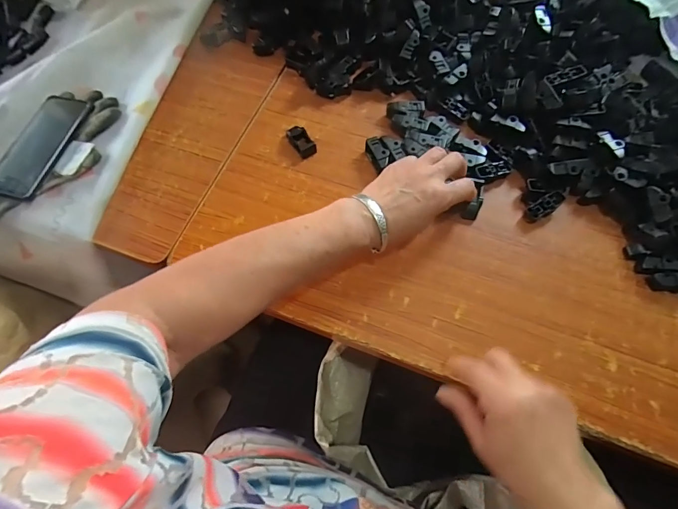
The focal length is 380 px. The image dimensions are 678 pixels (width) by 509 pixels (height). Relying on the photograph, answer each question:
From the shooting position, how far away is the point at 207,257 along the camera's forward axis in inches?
12.66

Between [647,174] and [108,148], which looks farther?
[108,148]

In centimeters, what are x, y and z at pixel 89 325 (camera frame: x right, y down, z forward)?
(-16.5, 4.7, 24.9)

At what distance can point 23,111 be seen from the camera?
509 millimetres

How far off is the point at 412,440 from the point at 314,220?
39.2cm

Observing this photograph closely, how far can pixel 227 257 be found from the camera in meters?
0.33

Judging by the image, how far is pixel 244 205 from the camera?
47.2cm

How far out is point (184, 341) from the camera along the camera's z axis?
29.6cm

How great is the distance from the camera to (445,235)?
453 mm

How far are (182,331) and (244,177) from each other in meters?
0.26

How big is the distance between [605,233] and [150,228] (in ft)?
1.79

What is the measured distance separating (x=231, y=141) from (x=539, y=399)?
45.9 centimetres

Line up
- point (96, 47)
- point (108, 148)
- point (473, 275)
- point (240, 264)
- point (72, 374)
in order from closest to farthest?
point (72, 374)
point (240, 264)
point (473, 275)
point (108, 148)
point (96, 47)

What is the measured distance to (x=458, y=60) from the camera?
0.51 metres

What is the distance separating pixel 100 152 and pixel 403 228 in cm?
41.1

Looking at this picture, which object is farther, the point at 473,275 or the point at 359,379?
the point at 359,379

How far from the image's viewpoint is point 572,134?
45.8 cm

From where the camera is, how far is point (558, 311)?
1.337ft

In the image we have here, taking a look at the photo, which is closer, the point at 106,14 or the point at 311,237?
the point at 311,237

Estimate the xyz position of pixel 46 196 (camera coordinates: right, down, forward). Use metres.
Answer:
(-0.373, -0.073, 0.481)

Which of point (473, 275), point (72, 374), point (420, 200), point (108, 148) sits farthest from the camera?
point (108, 148)

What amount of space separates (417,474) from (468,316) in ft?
0.94

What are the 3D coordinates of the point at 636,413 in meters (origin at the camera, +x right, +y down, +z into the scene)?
(0.288, 0.154, 0.365)
